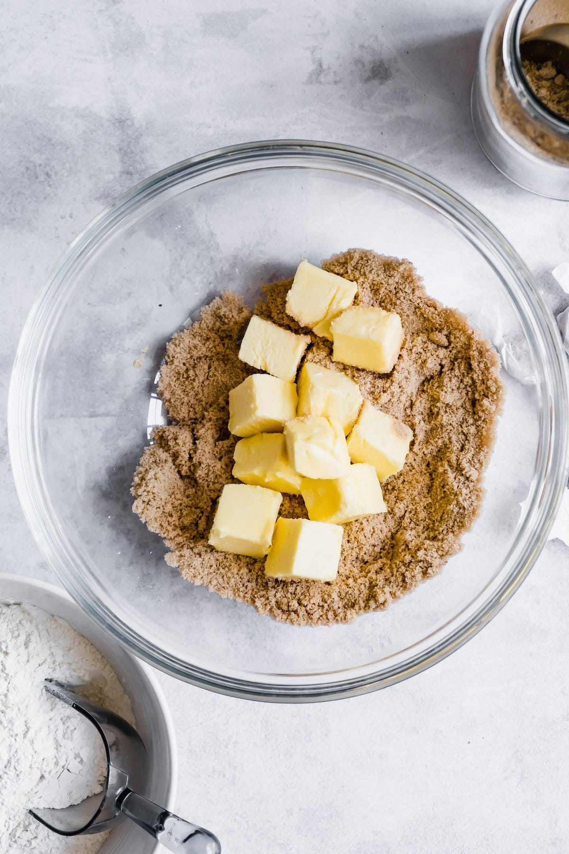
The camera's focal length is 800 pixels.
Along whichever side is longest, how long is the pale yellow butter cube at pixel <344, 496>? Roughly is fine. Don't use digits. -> thirty-four millimetres
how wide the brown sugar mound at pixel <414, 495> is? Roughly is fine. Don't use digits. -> one hundred seventy-nine millimetres
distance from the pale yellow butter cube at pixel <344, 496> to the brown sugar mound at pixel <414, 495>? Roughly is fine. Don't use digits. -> forty-six millimetres
